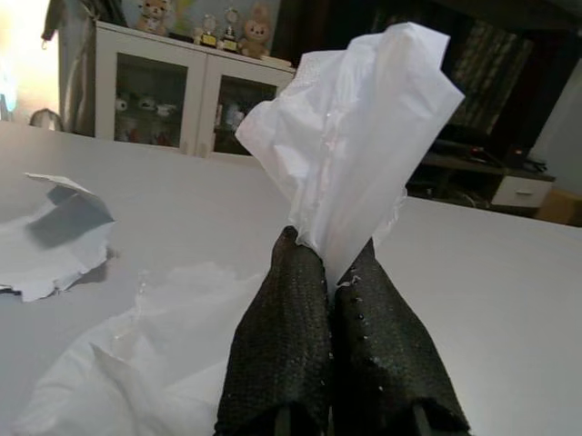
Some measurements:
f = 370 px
the tissue near [355, 144] depth value: 83 millimeters.
d(the tissue near [355, 144], the spot at pixel [6, 410]): 210 millimeters.
extra depth of the spot at pixel [65, 351] over the spot at pixel [6, 410]: 36 millimeters.
range to the spot at pixel [78, 422]: 177 millimeters.
depth of the spot at pixel [71, 207]: 320 millimeters.
the spot at pixel [12, 226] depth estimate: 320 millimeters.
distance camera to the spot at pixel [350, 262]: 72 millimeters.
